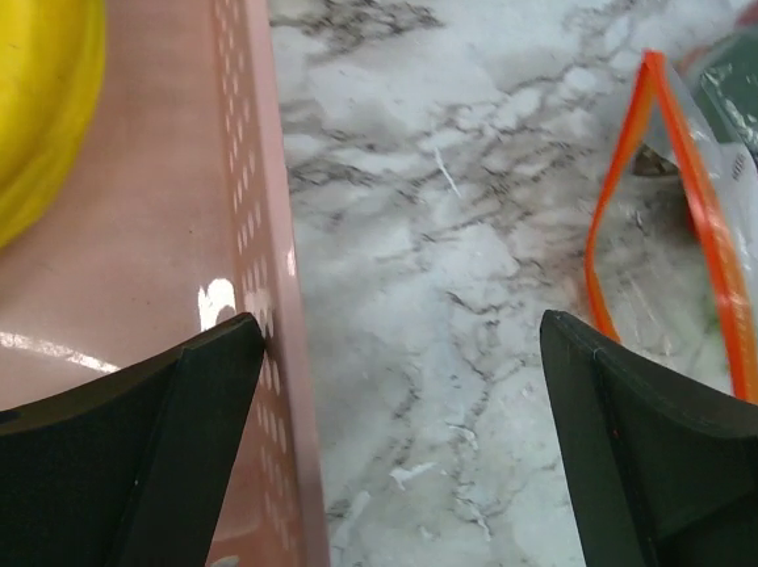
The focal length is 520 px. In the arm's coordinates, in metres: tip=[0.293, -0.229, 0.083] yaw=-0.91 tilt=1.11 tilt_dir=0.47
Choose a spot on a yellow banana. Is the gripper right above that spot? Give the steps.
Yellow banana: pixel (54, 9)
Spot straight below the gripper: (345, 335)
Gap right in the picture ≈ -0.100 m
Gap up in the picture ≈ 0.089 m
Picture right, in the arm's axes = (cos(yaw), sin(yaw)) = (cos(-0.91), sin(-0.91)) = (0.614, -0.790)
Picture up, in the arm's axes = (-sin(yaw), cos(yaw)) = (0.790, 0.614)
Move = gap right × picture right + gap up × picture up = -0.100 × (0.614, -0.790) + 0.089 × (0.790, 0.614) = (0.009, 0.134) m
Target = tip + move = (0.293, -0.229) + (0.009, 0.134) = (0.302, -0.095) m
Length of the move = √(0.009² + 0.134²) = 0.134 m
Lined up (within 0.02 m)? 0.134 ≥ 0.02, so no
